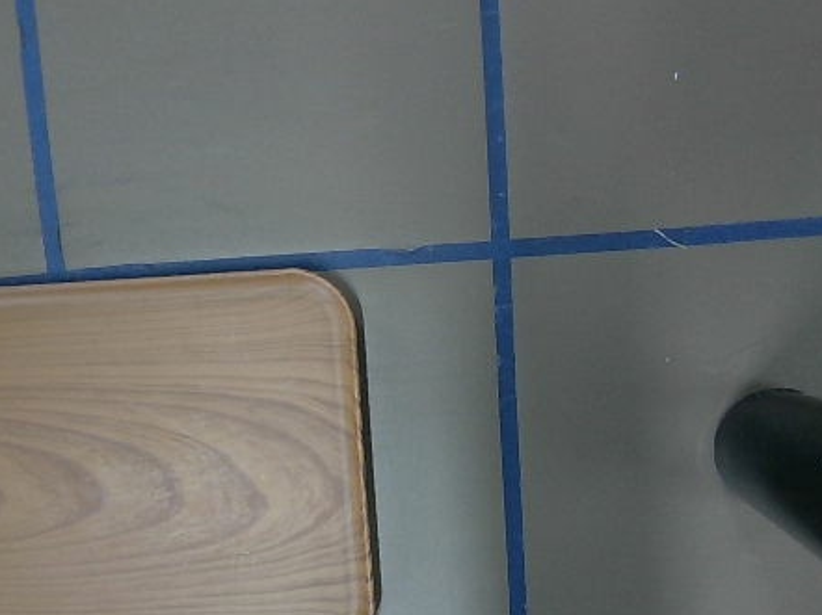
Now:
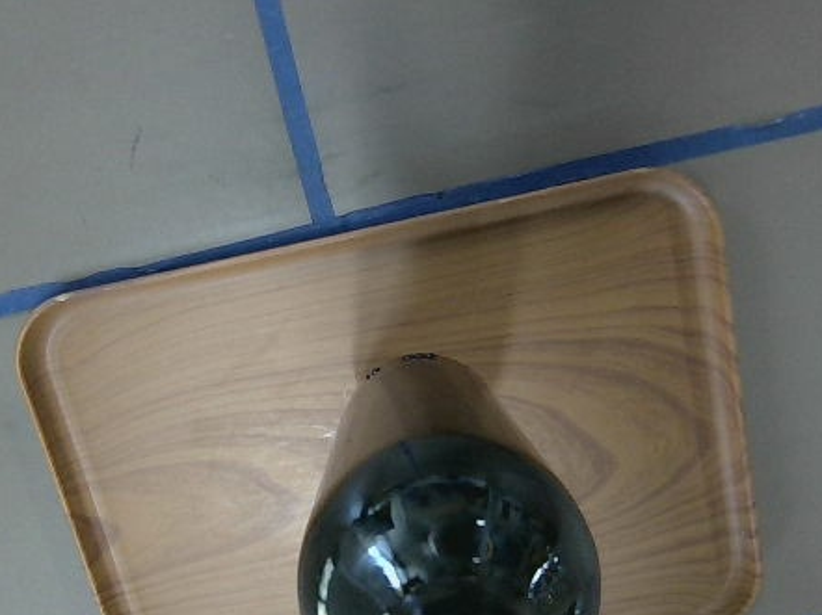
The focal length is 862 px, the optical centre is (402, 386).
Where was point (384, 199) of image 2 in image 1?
[105, 263]
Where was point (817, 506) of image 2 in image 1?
[432, 568]
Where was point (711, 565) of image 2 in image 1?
[340, 605]
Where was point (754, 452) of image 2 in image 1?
[382, 513]
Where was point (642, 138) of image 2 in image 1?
[307, 248]
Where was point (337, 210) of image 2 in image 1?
[68, 266]
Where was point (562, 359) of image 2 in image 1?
[231, 411]
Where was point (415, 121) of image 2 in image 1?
[134, 208]
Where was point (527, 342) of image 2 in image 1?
[204, 393]
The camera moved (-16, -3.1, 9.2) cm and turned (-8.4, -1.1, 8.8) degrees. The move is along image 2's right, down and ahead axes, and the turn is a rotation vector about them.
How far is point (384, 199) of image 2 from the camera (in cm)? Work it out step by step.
In image 1: (105, 263)
Lens distortion: small
Corrected for the turn = (105, 263) rotated by (8.4, 1.1, -8.8) degrees = (90, 180)
Disparity in x = 90 - 384 = -294 px
Pixels from centre = 90 - 402 = -312 px
Depth = (focal length * move right - pixels from centre * move ahead) / disparity = (862 * (-16) - (-312) * 9.2) / (-294) = (-13792 - (-2870.4)) / (-294) = -10921.6 / (-294) = 37.1 cm
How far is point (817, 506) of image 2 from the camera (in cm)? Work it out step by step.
In image 1: (432, 568)
Lens distortion: small
Corrected for the turn = (432, 568) rotated by (8.4, 1.1, -8.8) degrees = (465, 432)
Disparity in x = 465 - 817 = -352 px
Pixels from centre = 465 - 402 = 63 px
Depth = (focal length * move right - pixels from centre * move ahead) / disparity = (862 * (-16) - 63 * 9.2) / (-352) = (-13792 - 579.6) / (-352) = -14371.6 / (-352) = 40.8 cm
